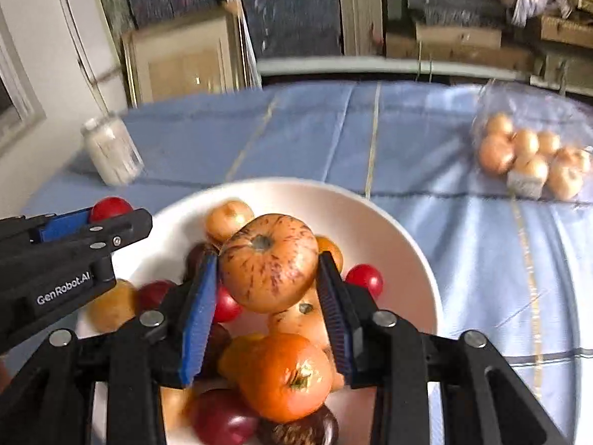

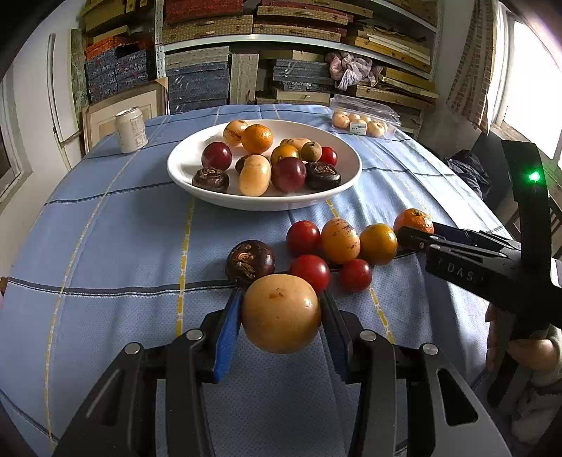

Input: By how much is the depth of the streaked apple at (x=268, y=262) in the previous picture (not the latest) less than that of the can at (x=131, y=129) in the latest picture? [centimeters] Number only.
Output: 19.6
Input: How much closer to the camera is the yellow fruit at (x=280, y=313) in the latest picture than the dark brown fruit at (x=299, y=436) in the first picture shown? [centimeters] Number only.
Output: 2.2
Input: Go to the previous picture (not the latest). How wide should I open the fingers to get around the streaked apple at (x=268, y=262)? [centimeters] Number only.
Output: 3.9
